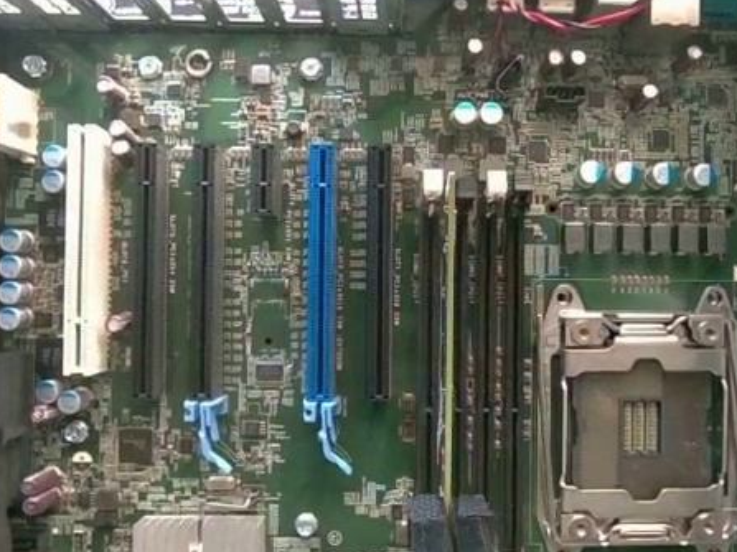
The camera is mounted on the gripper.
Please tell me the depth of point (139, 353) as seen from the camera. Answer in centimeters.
about 23.0 centimeters
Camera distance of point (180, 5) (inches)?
about 8.9 inches
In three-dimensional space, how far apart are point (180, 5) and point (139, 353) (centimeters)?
about 12.0 centimeters
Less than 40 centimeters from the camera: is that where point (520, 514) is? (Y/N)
Y
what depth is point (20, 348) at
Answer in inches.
about 9.6 inches
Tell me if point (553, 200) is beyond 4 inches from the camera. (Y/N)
Y
